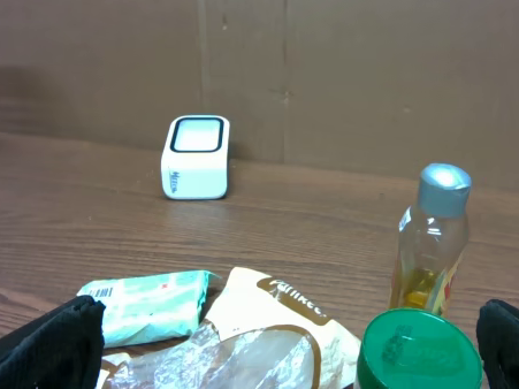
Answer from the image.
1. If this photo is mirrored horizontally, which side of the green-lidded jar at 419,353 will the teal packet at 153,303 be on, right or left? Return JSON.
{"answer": "right"}
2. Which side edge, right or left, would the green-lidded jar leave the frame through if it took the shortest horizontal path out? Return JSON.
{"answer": "right"}
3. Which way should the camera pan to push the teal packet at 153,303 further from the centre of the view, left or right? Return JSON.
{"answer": "right"}
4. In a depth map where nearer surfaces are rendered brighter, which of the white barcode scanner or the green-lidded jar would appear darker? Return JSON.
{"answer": "the white barcode scanner"}
